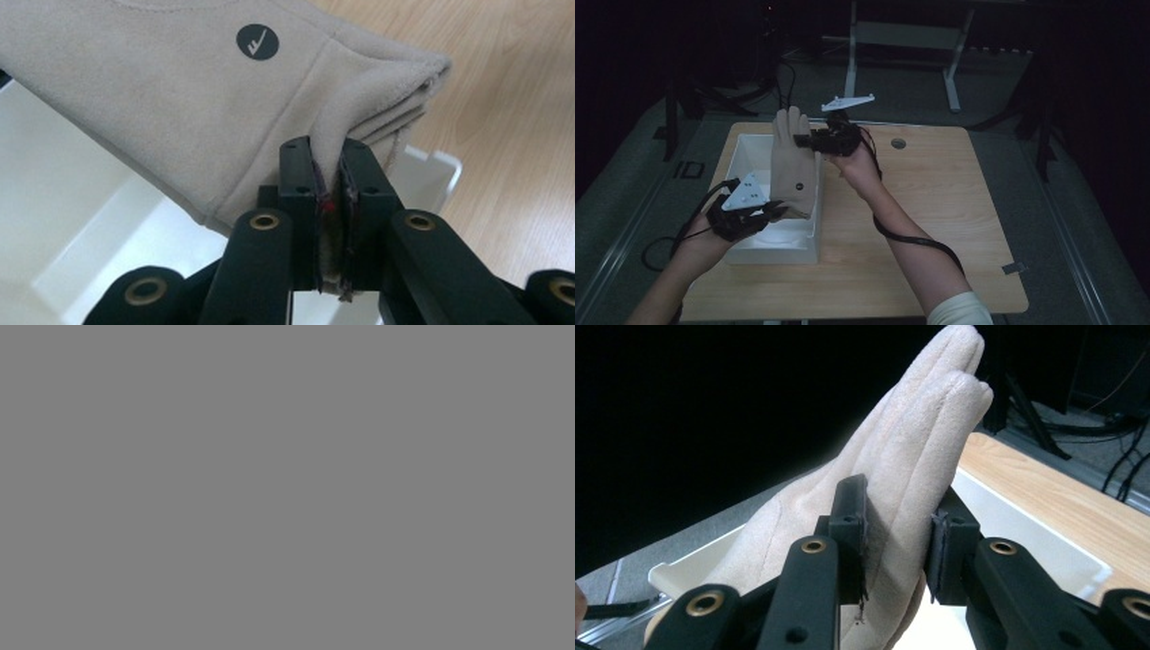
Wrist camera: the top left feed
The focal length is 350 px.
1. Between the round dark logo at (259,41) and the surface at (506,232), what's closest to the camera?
round dark logo at (259,41)
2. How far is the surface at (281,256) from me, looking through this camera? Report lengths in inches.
2.4
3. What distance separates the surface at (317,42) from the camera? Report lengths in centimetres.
14.6
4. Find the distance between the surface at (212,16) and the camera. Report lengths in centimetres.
15.2
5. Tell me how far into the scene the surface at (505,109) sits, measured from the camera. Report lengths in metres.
0.330
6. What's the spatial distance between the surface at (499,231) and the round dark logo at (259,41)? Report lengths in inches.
9.6
